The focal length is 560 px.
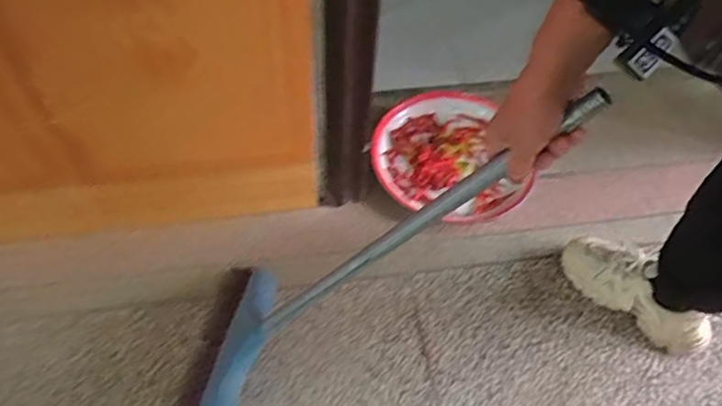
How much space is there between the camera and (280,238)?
43.42 inches

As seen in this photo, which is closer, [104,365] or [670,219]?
[104,365]

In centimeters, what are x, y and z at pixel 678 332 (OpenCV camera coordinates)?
(53.5, 22.0, 95.2)

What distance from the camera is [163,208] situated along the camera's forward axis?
1030 mm

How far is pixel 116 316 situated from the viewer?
1013 millimetres

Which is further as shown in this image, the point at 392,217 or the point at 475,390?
the point at 392,217

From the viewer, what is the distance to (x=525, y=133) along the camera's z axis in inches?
19.17

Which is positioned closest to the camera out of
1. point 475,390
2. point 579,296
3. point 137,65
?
point 137,65

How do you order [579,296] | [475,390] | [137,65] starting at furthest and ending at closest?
[579,296] → [475,390] → [137,65]

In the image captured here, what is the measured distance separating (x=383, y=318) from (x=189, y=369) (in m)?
0.340

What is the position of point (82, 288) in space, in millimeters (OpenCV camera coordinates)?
(-509, 157, 1030)

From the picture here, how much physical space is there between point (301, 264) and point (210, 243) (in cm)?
17.9

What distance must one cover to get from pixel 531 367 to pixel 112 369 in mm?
713

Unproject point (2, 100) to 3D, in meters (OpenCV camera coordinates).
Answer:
(-0.542, -0.155, 0.852)

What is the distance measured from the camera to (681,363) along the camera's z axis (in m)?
0.981

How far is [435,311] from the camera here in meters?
1.009

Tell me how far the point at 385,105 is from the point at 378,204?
248mm

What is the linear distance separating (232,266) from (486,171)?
2.147 ft

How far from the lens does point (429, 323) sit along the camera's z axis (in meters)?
0.997

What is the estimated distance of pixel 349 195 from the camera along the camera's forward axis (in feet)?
3.616

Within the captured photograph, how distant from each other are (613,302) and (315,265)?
21.47 inches

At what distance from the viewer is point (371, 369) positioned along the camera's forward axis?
3.131 ft
